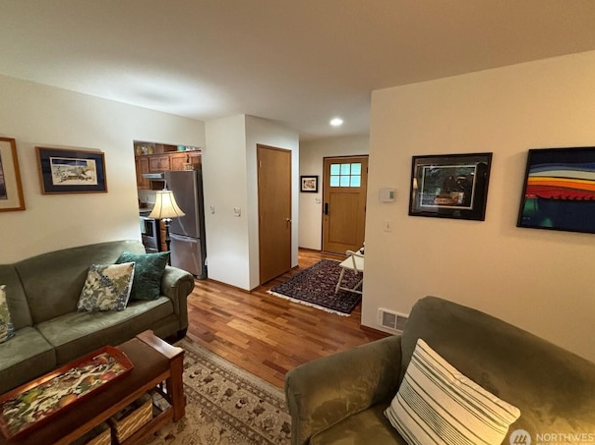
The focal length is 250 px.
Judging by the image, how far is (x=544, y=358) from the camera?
98cm

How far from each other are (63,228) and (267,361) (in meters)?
2.25

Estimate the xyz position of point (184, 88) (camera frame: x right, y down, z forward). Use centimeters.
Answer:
(-101, -119, 220)

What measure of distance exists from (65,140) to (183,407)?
2.50 meters

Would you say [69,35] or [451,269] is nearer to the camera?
[69,35]

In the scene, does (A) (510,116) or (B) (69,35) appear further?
(A) (510,116)

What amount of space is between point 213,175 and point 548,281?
3600 mm

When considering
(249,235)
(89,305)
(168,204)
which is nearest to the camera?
(89,305)

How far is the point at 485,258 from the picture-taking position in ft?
6.49

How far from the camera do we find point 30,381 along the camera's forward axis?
141 cm

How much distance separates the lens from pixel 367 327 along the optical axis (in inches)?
103

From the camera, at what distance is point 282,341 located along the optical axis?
2423mm

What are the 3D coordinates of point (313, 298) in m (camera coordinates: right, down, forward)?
(0.21, 1.00, 3.27)

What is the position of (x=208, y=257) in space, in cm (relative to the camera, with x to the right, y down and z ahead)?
(-136, 54, 380)

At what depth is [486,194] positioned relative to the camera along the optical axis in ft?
6.28

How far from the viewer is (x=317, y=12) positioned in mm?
1211

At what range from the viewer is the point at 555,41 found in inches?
56.8

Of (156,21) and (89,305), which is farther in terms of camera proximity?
(89,305)

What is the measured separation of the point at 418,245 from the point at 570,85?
1435 millimetres

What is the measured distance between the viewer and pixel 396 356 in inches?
53.3

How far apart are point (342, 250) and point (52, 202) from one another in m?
4.33

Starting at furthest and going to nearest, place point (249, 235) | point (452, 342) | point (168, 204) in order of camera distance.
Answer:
1. point (249, 235)
2. point (168, 204)
3. point (452, 342)

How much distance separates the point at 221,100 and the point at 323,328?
2.59 metres
